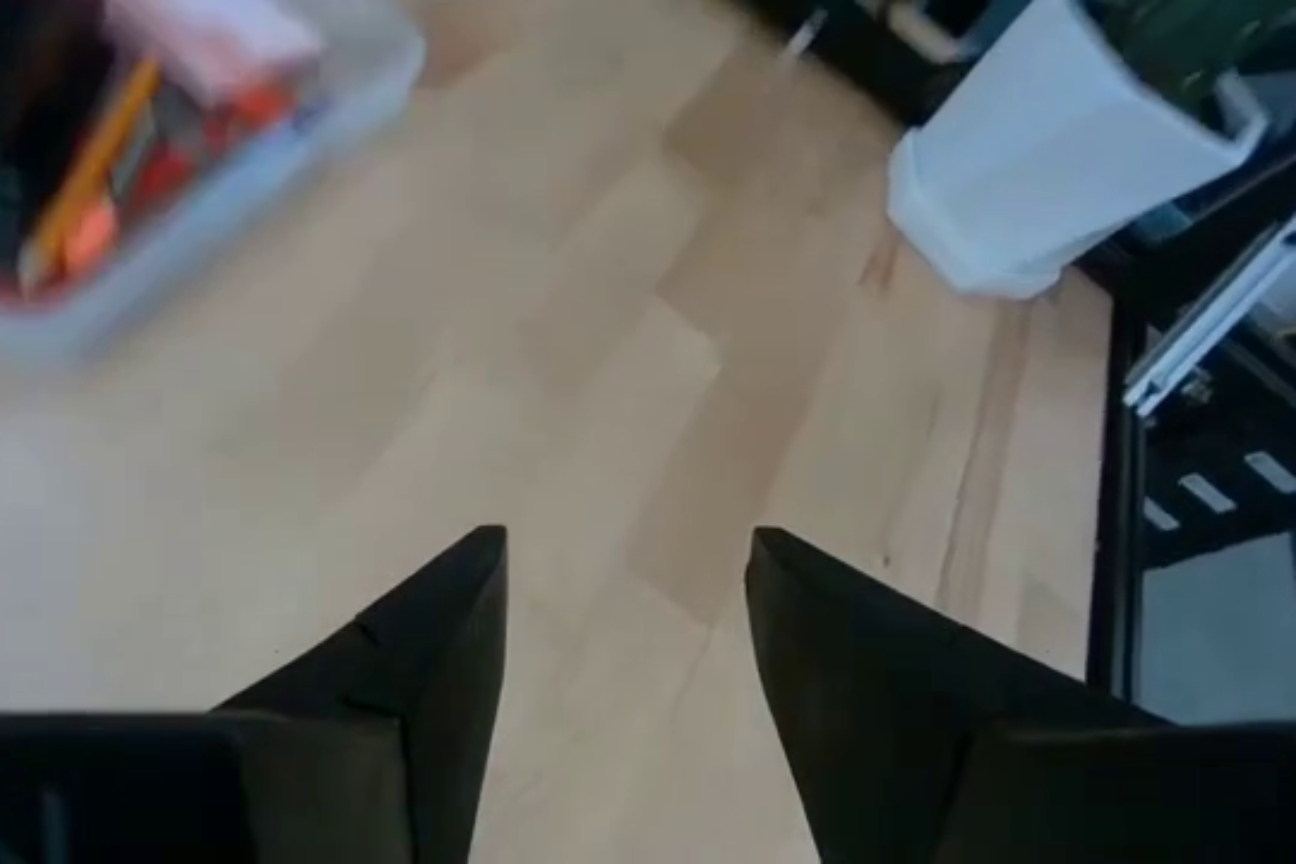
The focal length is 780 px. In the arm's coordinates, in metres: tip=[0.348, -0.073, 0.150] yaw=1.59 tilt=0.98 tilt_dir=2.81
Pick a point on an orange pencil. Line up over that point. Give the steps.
Orange pencil: pixel (123, 111)
Spot straight below the gripper: (346, 756)
Offset right in the picture ≈ -0.118 m
Offset up in the picture ≈ 0.213 m
Picture right, in the arm's axes = (cos(yaw), sin(yaw)) = (cos(1.59), sin(1.59)) = (-0.019, 1.000)
Picture up, in the arm's axes = (-sin(yaw), cos(yaw)) = (-1.000, -0.019)
Move = offset right · picture right + offset up · picture up = -0.118 · (-0.019, 1.000) + 0.213 · (-1.000, -0.019) = (-0.211, -0.122) m
New position = tip + move = (0.348, -0.073) + (-0.211, -0.122) = (0.137, -0.195) m
Length of the move = √((-0.211)² + (-0.122)²) = 0.244 m
Lined up to begin with (within 0.02 m)? 0.244 ≥ 0.02, so no
